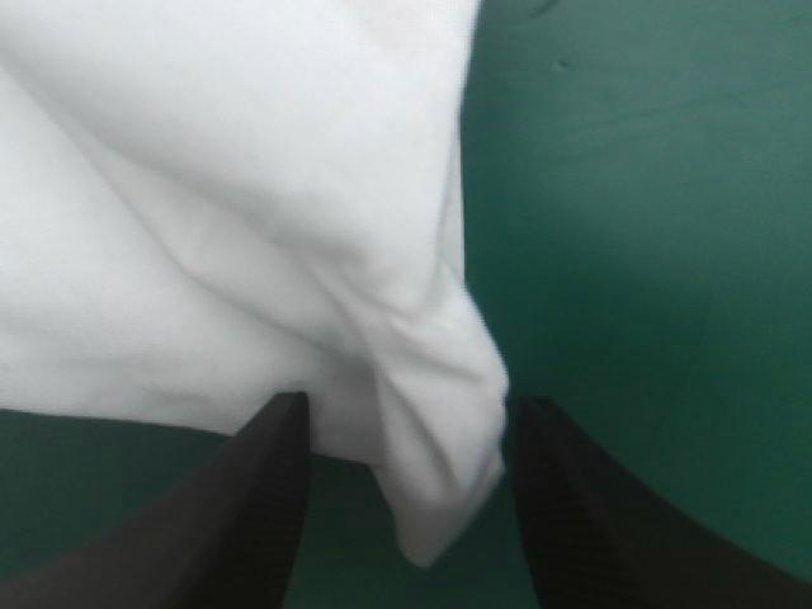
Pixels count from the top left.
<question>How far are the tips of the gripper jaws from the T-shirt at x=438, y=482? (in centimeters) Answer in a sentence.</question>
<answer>Right now, the T-shirt at x=438, y=482 is 1.1 centimeters from the gripper tips.</answer>
